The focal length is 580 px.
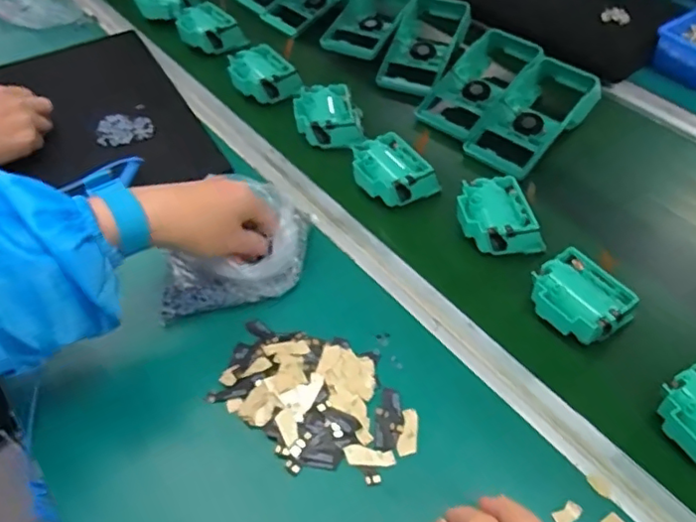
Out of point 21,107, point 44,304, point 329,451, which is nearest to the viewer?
point 44,304

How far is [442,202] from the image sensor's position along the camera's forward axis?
0.615 m

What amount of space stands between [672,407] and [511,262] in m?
0.191

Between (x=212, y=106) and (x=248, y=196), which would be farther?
(x=212, y=106)

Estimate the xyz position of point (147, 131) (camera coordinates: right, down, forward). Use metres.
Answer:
(-0.229, -0.149, 0.680)

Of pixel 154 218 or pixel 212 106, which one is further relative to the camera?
pixel 212 106

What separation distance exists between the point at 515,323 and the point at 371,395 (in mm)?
154

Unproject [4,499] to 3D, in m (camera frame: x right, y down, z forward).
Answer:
(-0.641, 0.446, 1.119)

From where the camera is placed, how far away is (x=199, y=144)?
73.6 centimetres

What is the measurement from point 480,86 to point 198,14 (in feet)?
1.374

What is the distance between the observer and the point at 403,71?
2.555 ft

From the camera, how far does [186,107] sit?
0.713m

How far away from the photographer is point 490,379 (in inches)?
18.55

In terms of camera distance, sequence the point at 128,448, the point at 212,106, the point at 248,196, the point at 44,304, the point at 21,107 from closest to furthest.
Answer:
the point at 44,304 < the point at 248,196 < the point at 128,448 < the point at 21,107 < the point at 212,106

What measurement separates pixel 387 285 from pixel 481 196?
13.3 centimetres

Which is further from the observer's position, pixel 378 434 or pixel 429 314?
pixel 429 314

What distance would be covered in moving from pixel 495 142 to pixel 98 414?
50.7cm

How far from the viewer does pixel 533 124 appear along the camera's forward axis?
68.0 cm

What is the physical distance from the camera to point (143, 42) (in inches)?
32.60

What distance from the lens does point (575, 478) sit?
41.9cm

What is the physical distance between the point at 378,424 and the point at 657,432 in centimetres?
21.9

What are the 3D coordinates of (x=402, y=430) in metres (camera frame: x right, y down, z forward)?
(0.042, 0.129, 0.444)

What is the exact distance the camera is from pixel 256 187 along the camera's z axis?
0.554 metres
